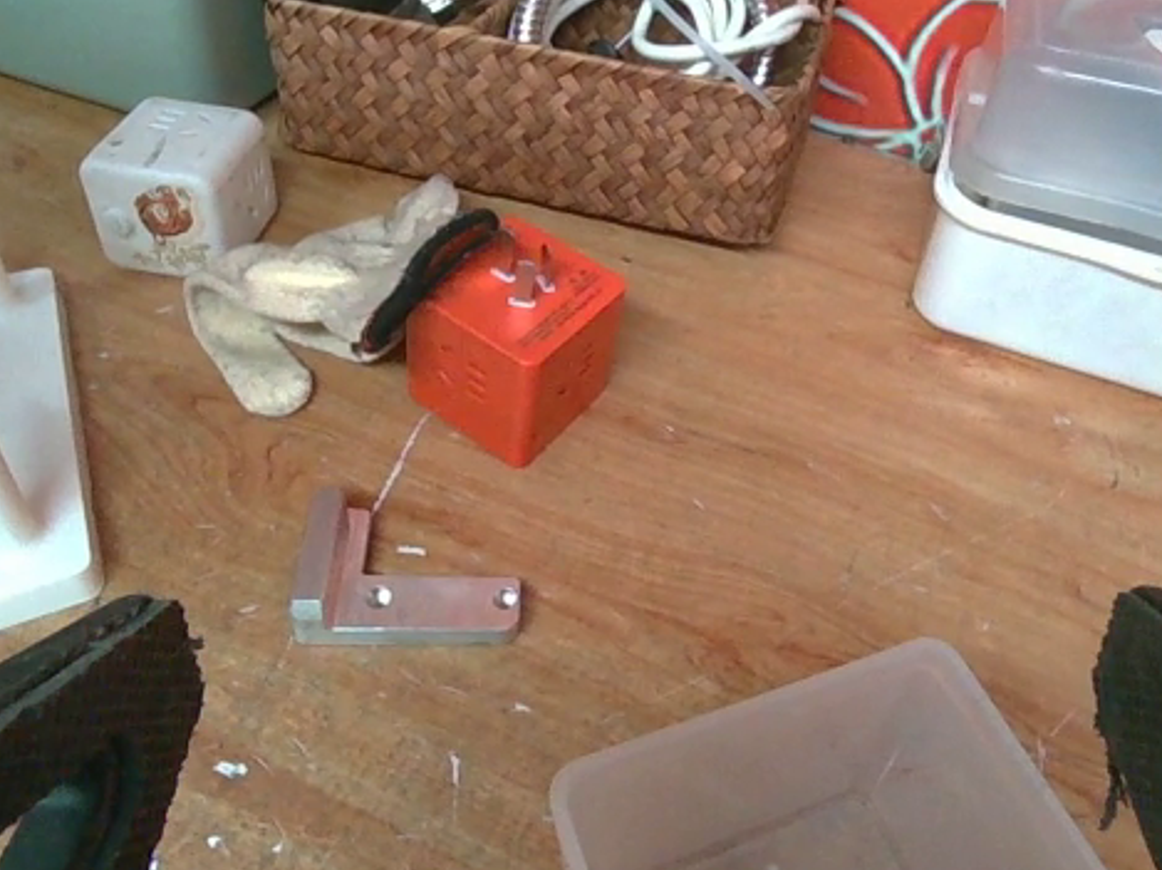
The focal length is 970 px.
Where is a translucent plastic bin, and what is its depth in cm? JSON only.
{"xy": [868, 784], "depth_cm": 26.5}
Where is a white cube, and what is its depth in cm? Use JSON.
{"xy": [179, 182], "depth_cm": 38.3}
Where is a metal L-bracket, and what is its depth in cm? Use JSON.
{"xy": [343, 603], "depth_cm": 30.2}
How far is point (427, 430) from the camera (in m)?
0.371
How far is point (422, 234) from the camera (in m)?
0.365
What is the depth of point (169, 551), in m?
0.319
